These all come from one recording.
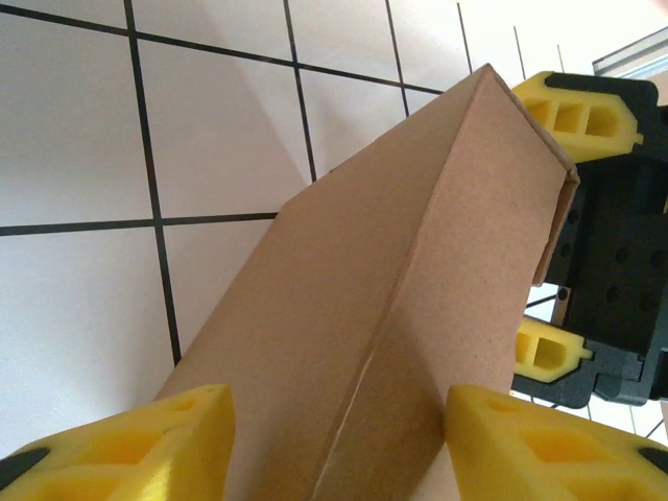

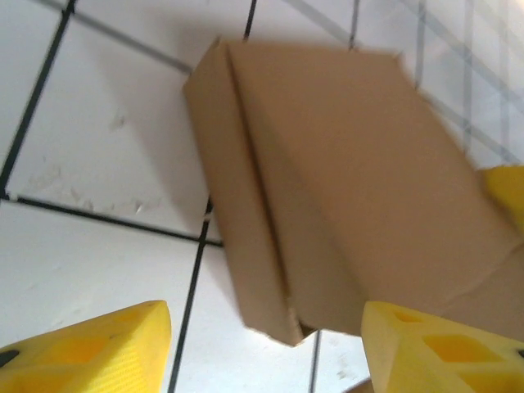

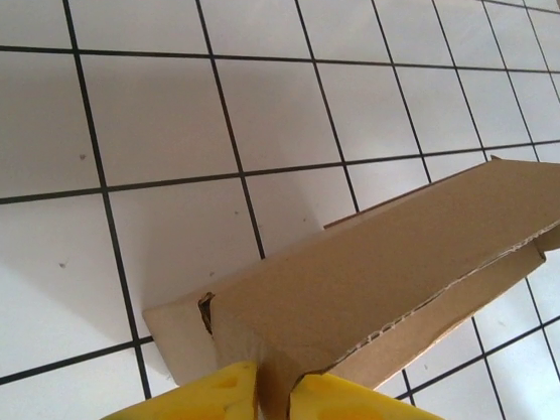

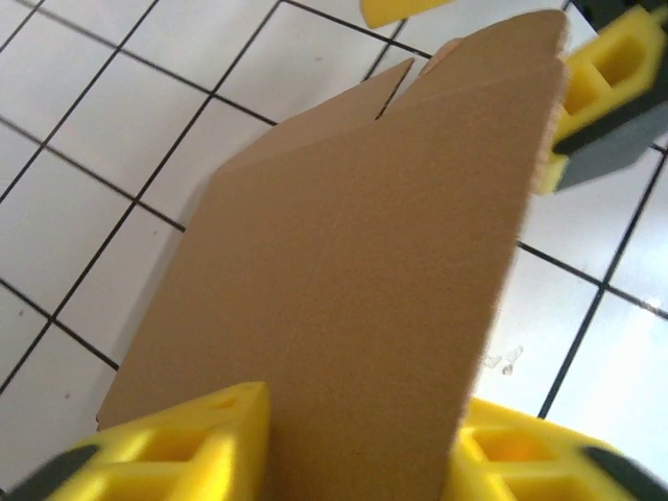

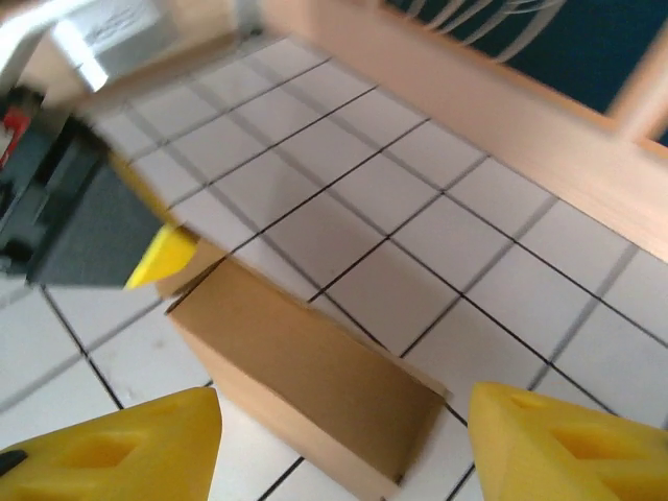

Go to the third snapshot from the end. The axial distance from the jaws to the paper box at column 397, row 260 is 34 millimetres.
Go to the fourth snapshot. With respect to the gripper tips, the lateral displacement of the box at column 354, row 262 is 4 millimetres right.
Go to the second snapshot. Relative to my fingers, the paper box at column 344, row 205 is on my right.
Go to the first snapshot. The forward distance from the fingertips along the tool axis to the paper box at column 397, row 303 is 7 millimetres.
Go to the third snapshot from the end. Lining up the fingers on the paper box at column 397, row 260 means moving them 38 millimetres right and 14 millimetres up.
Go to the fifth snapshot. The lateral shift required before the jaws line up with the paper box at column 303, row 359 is 18 millimetres left.
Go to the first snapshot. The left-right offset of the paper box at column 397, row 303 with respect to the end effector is 13 millimetres right.
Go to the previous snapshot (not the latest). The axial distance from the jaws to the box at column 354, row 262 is 17 millimetres.
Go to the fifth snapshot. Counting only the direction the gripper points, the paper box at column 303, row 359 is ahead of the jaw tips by 96 millimetres.
